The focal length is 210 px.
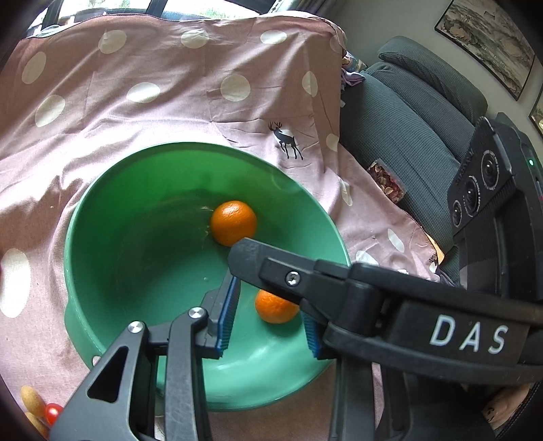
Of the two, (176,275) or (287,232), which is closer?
(176,275)

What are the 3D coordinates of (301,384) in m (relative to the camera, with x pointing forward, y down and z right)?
(0.084, 0.085, 0.015)

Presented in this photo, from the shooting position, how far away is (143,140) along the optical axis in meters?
0.25

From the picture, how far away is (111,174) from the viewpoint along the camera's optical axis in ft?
0.37

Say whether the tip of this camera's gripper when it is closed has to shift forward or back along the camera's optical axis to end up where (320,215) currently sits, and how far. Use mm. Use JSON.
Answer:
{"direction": "forward", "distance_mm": 61}

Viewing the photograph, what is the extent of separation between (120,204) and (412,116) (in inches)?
31.83

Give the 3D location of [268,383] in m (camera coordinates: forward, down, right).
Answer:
(0.097, 0.096, -0.002)

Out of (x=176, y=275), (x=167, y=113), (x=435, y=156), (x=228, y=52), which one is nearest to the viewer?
(x=176, y=275)

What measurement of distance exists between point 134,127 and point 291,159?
301 millimetres

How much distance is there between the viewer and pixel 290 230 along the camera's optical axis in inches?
8.58

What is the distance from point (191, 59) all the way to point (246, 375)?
0.53 m

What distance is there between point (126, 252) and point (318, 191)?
332 millimetres

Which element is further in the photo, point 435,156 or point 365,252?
point 435,156

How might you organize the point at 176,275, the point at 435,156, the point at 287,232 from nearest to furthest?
the point at 176,275, the point at 287,232, the point at 435,156

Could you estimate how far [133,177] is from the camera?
136mm

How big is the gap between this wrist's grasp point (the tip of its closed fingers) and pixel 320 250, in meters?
0.07

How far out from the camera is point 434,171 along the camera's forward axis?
0.47m

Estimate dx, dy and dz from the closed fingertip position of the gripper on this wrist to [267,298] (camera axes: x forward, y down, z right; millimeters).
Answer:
(28, 26, -4)

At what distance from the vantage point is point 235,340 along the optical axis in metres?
0.15

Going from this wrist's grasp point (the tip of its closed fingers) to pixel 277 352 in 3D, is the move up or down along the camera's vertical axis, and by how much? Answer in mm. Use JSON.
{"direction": "down", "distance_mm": 71}

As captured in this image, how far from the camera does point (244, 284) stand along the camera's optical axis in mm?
190

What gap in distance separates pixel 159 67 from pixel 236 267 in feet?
1.49

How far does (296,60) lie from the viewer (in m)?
0.39

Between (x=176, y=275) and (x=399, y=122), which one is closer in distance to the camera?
(x=176, y=275)

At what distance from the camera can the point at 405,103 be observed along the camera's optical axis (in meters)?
0.56

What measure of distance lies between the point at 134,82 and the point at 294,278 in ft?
1.46

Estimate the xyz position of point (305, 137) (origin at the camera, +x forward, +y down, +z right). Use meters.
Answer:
(0.454, -0.198, 0.077)
